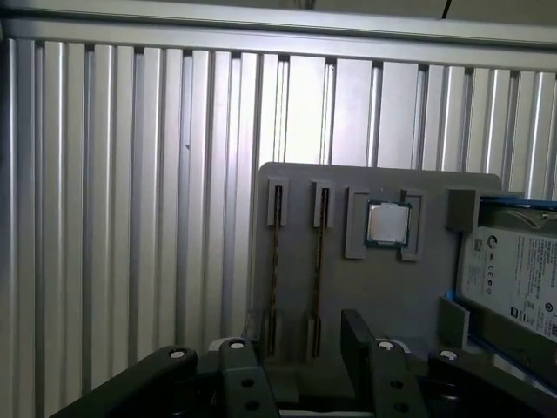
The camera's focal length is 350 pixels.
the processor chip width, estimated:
1.4 inches
